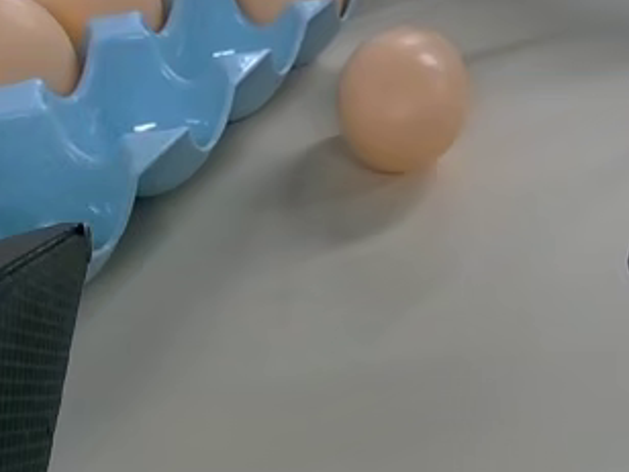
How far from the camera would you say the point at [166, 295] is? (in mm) 213 millimeters
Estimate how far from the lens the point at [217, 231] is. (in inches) 9.1 inches
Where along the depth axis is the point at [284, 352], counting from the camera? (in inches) 7.7 inches
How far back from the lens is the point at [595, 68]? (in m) 0.299 meters
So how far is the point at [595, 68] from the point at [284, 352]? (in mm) 177 millimeters
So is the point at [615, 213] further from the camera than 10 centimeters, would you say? Yes
